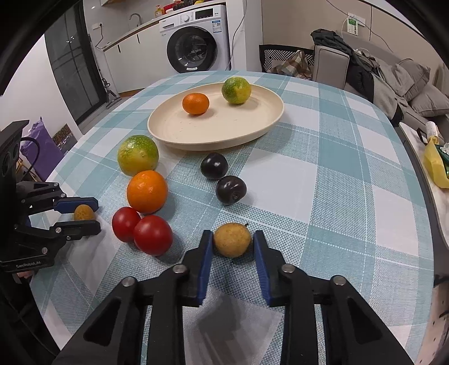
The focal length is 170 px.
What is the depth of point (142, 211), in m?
0.14
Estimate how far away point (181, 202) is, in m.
0.16
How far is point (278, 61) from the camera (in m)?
1.33
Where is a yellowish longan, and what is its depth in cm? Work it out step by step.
Pixel: (232, 239)
Endpoints: (228, 222), (237, 257)
Size in pixels = √((237 - 228)² + (257 - 222)²) = 36 px
True size ≈ 2.5 cm
Distance from the camera = focal length × true size / size in pixels = 170 × 2.5 / 36 = 11.8 cm
